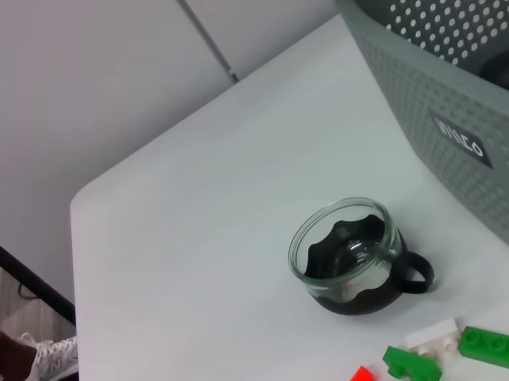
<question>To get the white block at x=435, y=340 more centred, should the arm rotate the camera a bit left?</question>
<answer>No.</answer>
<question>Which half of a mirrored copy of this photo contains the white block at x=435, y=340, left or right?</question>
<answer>Left.</answer>
